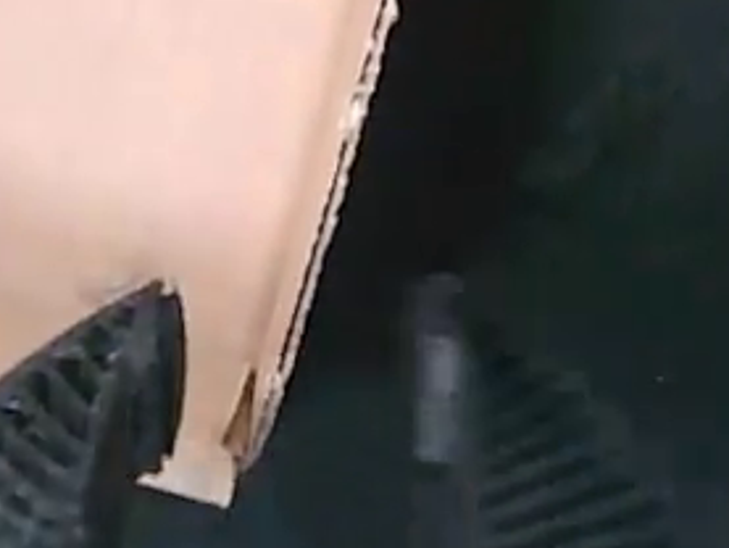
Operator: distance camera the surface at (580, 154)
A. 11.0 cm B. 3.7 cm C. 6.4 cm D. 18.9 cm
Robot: D
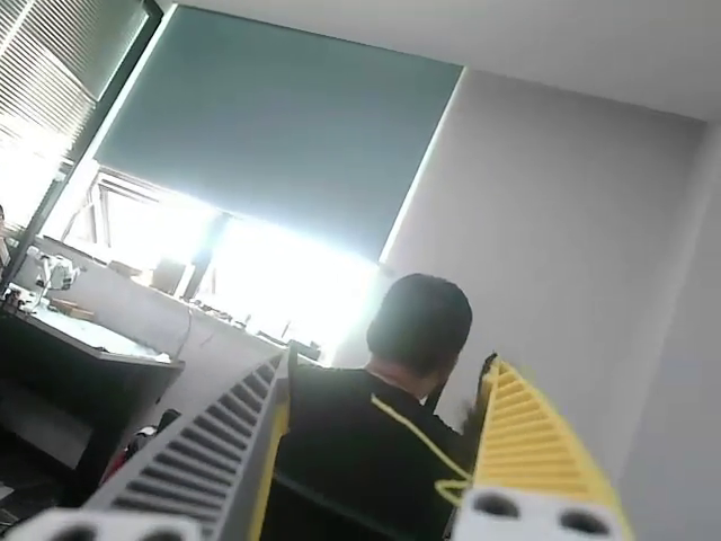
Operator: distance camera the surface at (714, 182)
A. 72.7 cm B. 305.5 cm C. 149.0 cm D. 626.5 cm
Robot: C
